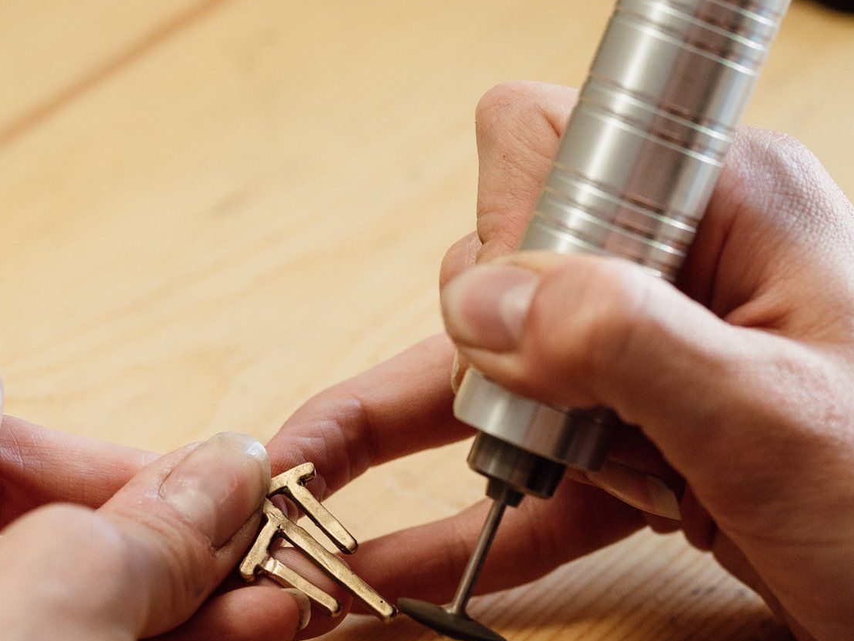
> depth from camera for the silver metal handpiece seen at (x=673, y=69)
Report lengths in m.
Around 0.433 m.
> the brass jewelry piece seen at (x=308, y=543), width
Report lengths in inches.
Around 0.8 in.
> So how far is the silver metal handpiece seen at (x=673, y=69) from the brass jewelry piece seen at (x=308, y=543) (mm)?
Around 116 mm.
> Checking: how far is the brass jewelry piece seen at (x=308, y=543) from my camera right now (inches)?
Around 19.7 in.
